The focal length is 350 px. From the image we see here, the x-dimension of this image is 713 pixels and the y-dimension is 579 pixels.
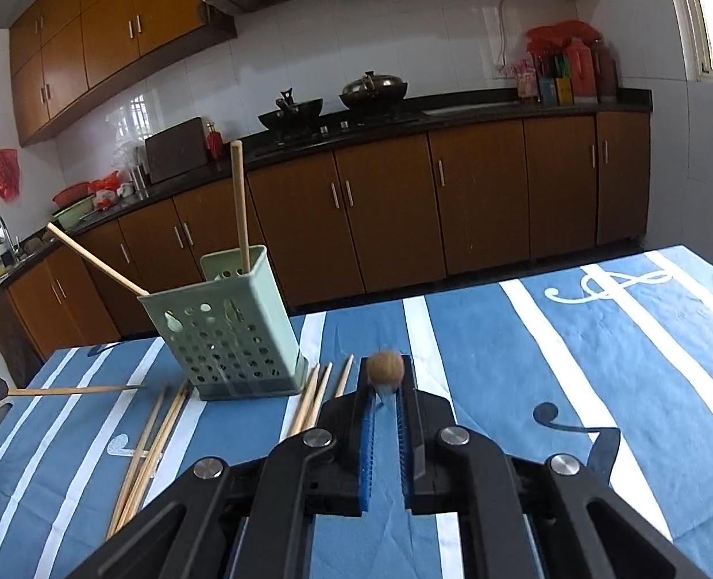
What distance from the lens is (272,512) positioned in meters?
0.053

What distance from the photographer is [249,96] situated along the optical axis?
1.727 metres

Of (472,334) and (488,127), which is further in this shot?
(488,127)

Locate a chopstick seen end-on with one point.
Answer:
[385, 366]

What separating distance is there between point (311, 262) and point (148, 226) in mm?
841

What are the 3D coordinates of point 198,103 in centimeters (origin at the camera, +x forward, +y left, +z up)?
(174.0, 95.7, 108.2)

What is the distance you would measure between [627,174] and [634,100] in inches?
16.66

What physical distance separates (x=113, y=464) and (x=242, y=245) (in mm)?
299

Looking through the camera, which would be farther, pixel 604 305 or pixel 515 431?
pixel 604 305

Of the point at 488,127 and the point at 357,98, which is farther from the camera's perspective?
the point at 357,98

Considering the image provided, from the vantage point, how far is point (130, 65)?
1.298m

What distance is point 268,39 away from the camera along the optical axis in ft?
5.148

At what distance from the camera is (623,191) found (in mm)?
1339

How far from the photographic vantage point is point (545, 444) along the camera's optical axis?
234 mm

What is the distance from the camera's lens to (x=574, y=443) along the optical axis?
0.224m

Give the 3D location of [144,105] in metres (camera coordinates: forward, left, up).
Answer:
(1.727, 1.368, 1.130)

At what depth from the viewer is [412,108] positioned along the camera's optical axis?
68.75 inches

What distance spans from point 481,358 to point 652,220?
180.0cm
